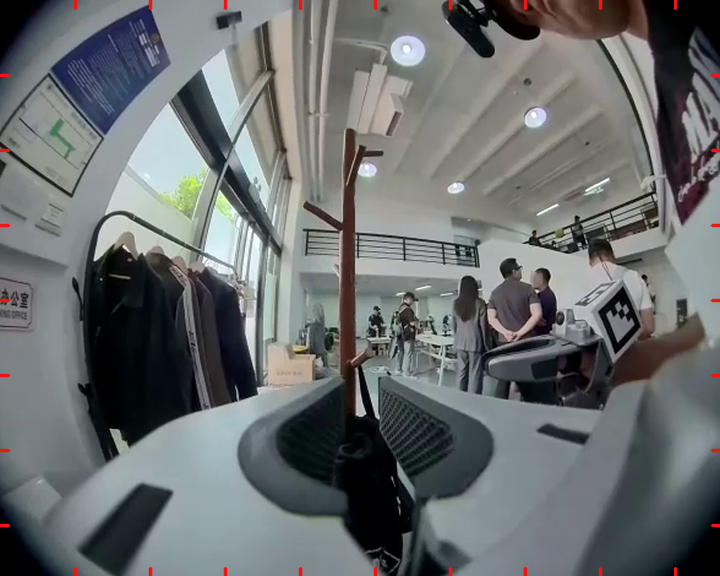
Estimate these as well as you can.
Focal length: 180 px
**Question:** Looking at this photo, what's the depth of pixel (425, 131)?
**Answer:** 3.74 meters

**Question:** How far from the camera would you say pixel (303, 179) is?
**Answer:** 4.19 meters

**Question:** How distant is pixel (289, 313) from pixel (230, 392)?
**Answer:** 3.13 meters

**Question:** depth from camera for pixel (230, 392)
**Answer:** 0.70 meters

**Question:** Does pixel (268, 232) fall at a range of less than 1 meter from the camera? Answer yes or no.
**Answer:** no

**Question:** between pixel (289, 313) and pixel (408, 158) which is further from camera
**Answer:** pixel (408, 158)

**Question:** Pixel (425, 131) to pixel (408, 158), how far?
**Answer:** 1.00 meters

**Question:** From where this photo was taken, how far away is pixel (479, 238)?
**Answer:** 5.86 meters

